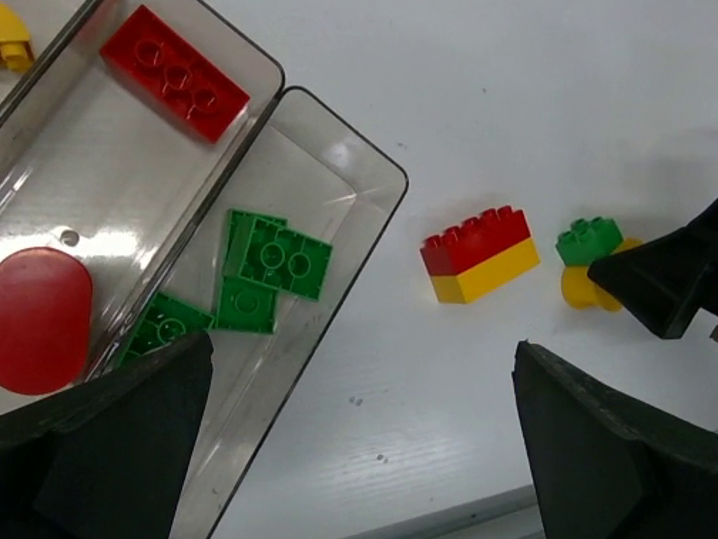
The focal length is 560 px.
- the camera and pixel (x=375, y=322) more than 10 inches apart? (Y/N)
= Y.
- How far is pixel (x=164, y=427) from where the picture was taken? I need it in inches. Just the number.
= 4.8
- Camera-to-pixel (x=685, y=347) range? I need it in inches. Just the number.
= 18.4
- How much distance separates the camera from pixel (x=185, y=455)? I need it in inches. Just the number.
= 5.3
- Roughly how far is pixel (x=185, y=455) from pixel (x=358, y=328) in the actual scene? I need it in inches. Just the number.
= 8.2
